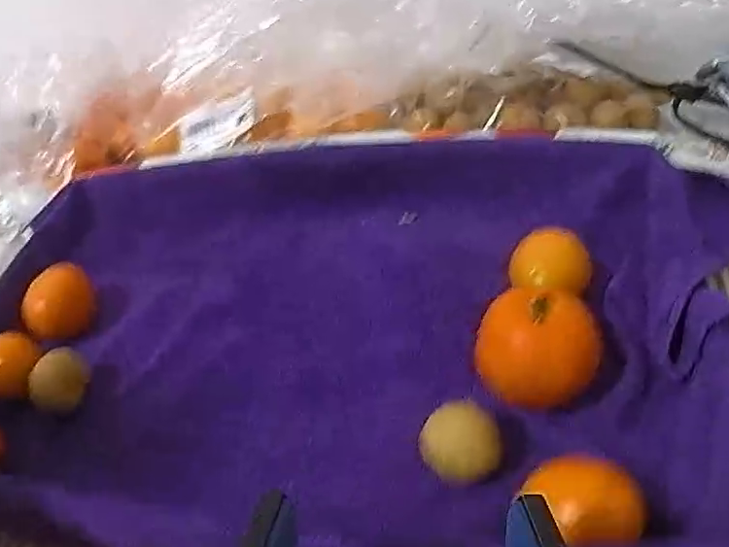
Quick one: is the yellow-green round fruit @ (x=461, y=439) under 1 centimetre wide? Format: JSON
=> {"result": false}
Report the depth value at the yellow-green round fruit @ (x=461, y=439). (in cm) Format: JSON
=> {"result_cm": 17.8}
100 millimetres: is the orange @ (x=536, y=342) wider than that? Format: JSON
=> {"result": false}
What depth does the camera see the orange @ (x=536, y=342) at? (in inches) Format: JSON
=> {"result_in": 7.2}
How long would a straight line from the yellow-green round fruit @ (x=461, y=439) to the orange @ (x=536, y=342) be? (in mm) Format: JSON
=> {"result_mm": 38}
